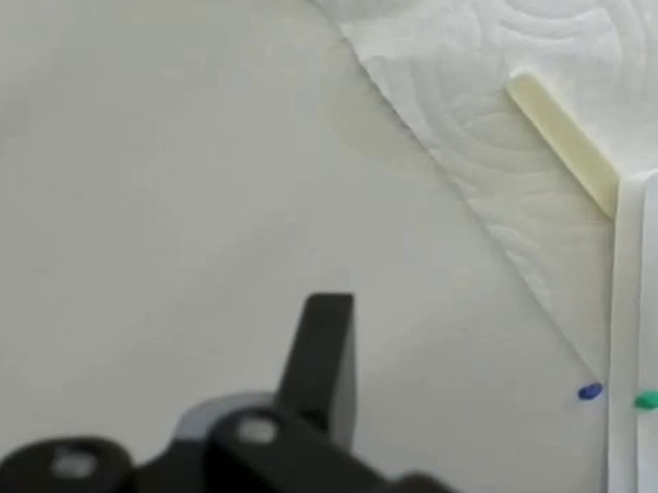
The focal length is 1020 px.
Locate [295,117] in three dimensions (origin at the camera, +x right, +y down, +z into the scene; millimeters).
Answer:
(-8, -33, 260)

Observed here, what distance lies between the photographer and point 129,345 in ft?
0.954

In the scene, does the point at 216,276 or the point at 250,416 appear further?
the point at 216,276

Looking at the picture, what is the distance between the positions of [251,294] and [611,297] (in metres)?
0.100

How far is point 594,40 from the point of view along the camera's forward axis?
0.246 meters

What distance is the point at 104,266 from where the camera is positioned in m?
0.280

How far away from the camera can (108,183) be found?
0.270 meters

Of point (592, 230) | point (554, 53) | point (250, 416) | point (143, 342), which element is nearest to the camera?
point (250, 416)

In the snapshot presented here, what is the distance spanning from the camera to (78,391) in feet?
0.978

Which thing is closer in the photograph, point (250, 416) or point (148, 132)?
point (250, 416)

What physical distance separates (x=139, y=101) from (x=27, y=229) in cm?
4.8

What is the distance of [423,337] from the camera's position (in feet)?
0.937

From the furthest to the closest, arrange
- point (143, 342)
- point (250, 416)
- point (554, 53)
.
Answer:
1. point (143, 342)
2. point (554, 53)
3. point (250, 416)

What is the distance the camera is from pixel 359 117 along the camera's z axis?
0.259m

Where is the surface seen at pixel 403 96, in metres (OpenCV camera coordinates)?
(0.019, -0.038, 0.256)

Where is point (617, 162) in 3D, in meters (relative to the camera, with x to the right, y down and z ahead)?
(0.076, -0.022, 0.260)

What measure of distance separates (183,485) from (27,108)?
0.552 feet

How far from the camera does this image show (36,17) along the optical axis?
253 millimetres

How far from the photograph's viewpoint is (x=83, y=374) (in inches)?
11.64

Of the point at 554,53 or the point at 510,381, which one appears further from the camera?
the point at 510,381

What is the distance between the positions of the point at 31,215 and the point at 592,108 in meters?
0.149

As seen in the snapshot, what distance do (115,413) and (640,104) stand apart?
17.1 centimetres

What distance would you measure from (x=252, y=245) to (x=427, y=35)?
0.241 ft
